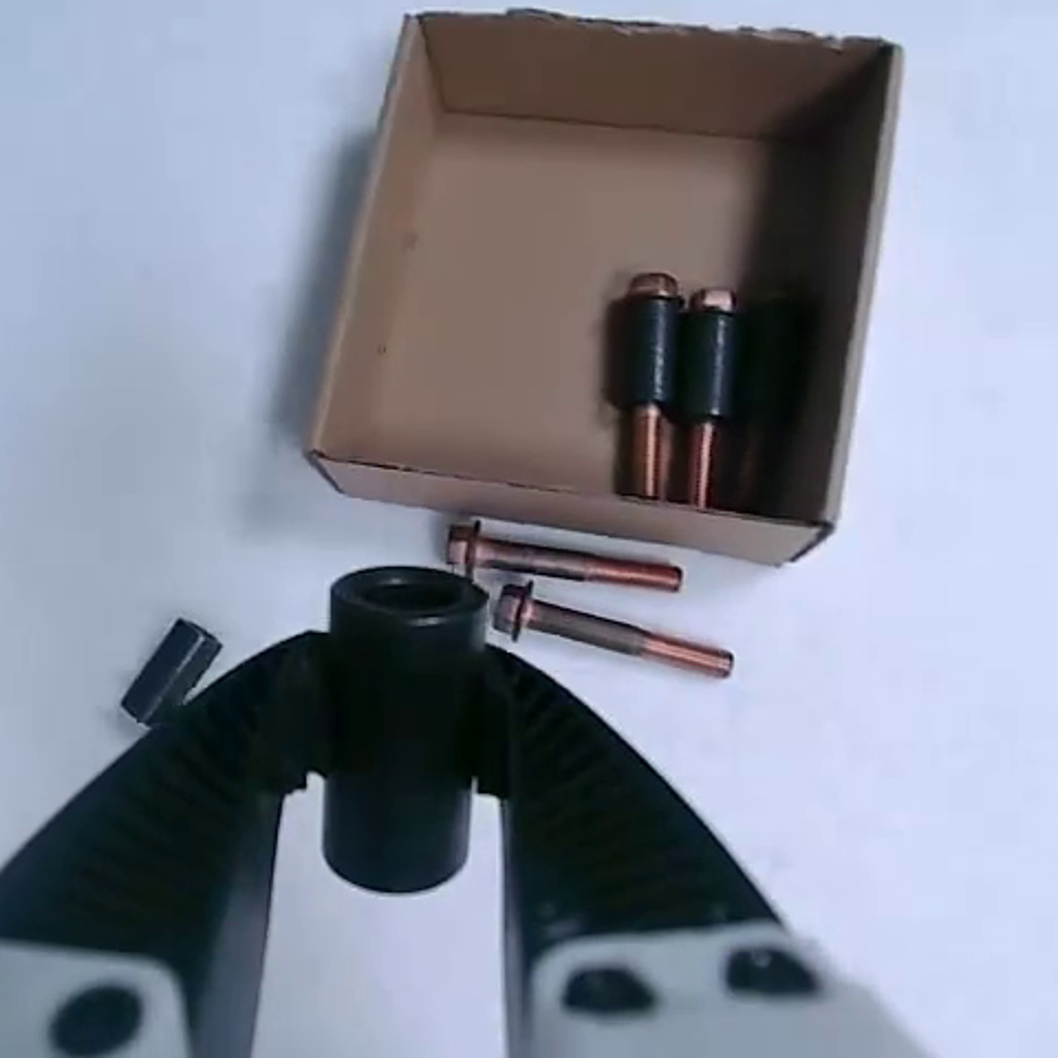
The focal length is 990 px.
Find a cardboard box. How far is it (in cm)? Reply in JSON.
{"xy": [508, 289], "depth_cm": 33.7}
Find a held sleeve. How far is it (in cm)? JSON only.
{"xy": [402, 724], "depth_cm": 12.7}
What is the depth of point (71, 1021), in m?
0.072
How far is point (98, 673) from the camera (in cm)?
34.3
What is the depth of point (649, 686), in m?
0.310
